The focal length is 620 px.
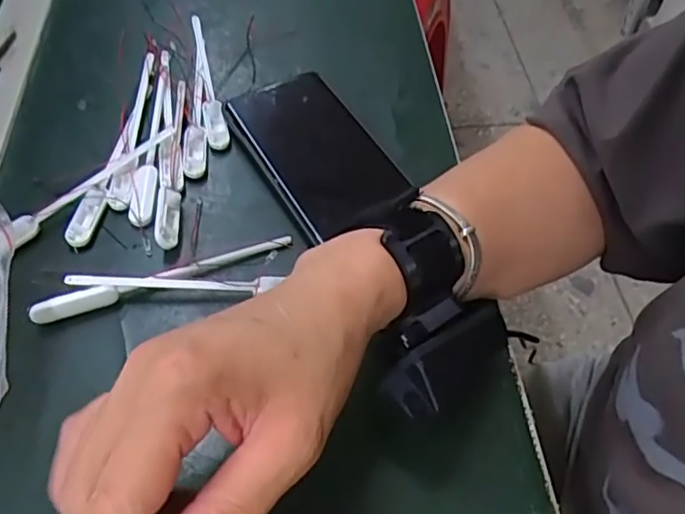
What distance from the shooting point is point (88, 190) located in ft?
1.230

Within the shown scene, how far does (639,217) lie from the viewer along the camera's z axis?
31.0cm

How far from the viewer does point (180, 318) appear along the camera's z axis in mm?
340

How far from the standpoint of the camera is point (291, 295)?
0.239 metres

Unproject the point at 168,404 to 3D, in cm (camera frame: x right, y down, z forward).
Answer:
(-5.3, 4.5, 18.8)

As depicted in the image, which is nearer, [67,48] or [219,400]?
[219,400]

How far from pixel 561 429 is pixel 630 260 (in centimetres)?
17.2

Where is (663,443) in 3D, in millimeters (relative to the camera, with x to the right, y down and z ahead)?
(150, 87, 294)

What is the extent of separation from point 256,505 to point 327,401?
41 millimetres

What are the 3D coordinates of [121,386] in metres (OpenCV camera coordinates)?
(-0.075, 0.044, 0.210)

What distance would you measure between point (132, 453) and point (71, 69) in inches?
14.29

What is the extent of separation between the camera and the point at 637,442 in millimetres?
311

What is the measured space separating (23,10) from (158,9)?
11.1 cm

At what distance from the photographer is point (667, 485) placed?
0.972ft

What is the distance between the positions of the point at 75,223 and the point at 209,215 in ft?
0.258

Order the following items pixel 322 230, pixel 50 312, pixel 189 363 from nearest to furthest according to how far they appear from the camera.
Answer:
pixel 189 363
pixel 50 312
pixel 322 230

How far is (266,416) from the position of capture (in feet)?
0.675

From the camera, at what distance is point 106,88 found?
444mm

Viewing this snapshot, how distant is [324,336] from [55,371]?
17.7 centimetres

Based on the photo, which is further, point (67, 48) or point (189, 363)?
point (67, 48)

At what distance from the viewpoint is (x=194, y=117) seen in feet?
1.375

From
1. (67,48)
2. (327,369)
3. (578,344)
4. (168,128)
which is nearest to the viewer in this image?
(327,369)

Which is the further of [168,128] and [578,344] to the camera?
[578,344]
